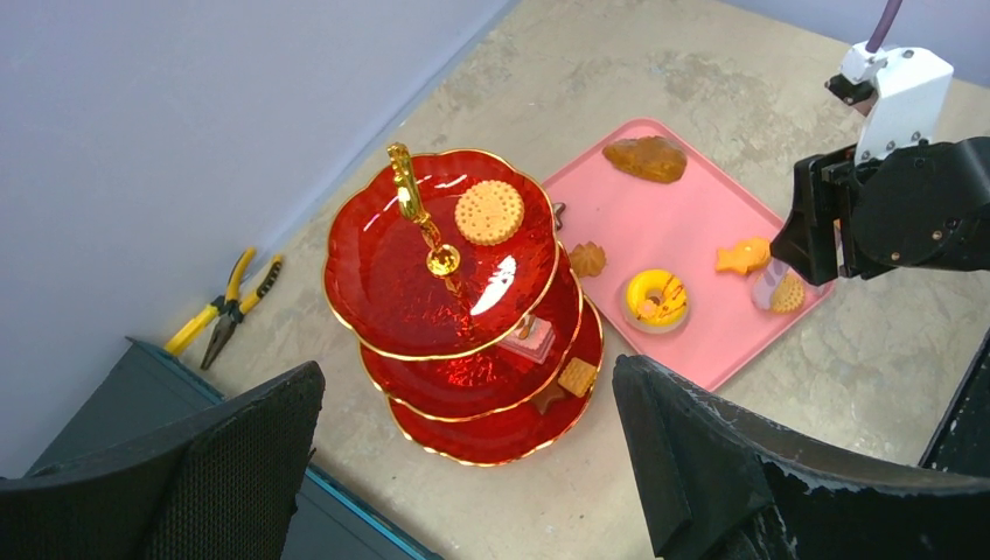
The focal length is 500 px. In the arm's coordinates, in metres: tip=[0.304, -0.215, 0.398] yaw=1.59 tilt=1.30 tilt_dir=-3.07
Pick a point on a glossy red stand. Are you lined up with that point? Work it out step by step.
Glossy red stand: pixel (374, 257)
Spot straight below the gripper: (564, 483)
Offset right in the image ≈ -0.108 m
Offset up in the image ≈ 0.128 m
Image right, in the arm's axes = (cos(yaw), sin(yaw)) = (cos(1.59), sin(1.59)) = (-0.019, 1.000)
Image up, in the arm's axes = (-sin(yaw), cos(yaw)) = (-1.000, -0.019)
Move = offset right × image right + offset up × image up = -0.108 × (-0.019, 1.000) + 0.128 × (-1.000, -0.019) = (-0.126, -0.110) m
New position = tip + move = (0.304, -0.215) + (-0.126, -0.110) = (0.178, -0.325) m
Length of the move = √((-0.126)² + (-0.110)²) = 0.167 m
Lined up (within 0.02 m)? 0.167 ≥ 0.02, so no
